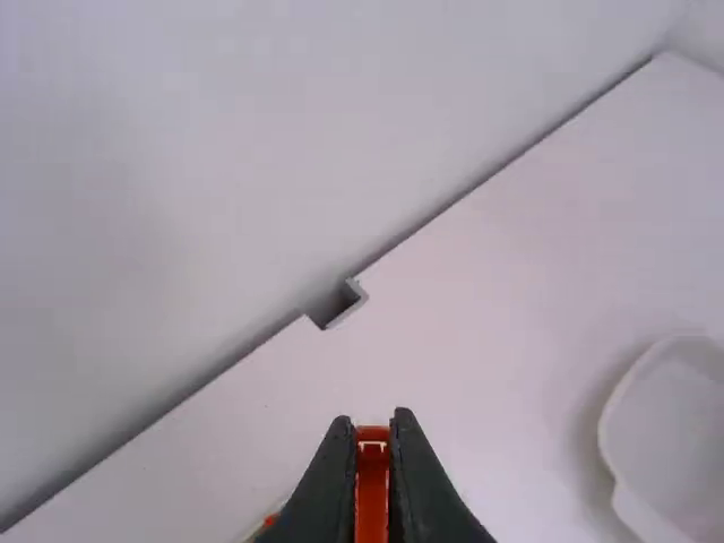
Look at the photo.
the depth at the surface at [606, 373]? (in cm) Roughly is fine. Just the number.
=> 45
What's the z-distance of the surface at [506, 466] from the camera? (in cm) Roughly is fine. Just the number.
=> 40
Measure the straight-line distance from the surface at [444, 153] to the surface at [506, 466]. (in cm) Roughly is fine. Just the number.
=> 33
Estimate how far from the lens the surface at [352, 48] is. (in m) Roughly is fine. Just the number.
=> 0.31
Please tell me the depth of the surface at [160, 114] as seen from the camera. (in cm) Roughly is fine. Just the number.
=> 25
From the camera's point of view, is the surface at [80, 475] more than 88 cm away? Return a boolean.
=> False
